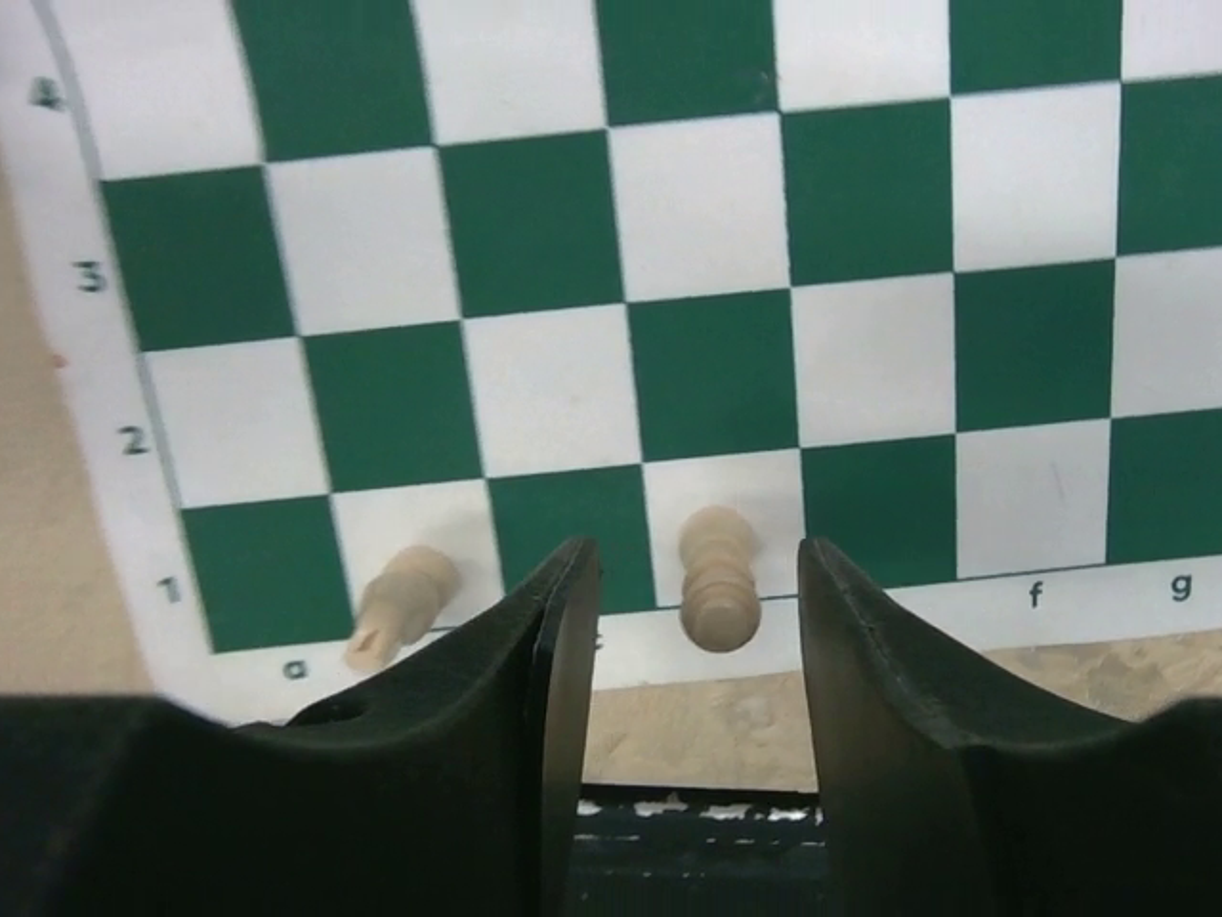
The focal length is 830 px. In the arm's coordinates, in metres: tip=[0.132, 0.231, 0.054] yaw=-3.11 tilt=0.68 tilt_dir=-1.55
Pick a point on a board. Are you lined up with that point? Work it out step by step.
Board: pixel (969, 281)
Where the gripper would land if lowered straight down: (699, 493)
Offset right in the image: about 0.061 m
Offset up in the image: about 0.049 m
Image right, in the arm's axes = (cos(yaw), sin(yaw)) = (cos(-3.11), sin(-3.11)) = (-1.000, -0.032)
Image up, in the arm's axes = (-sin(yaw), cos(yaw)) = (0.032, -1.000)
Move = offset right * image right + offset up * image up = 0.061 * (-1.000, -0.032) + 0.049 * (0.032, -1.000) = (-0.059, -0.051) m
New position = tip + move = (0.132, 0.231) + (-0.059, -0.051) = (0.073, 0.180) m
Length of the move = sqrt((-0.059)^2 + (-0.051)^2) = 0.078 m
Lined up (within 0.02 m)? 0.078 >= 0.02, so no
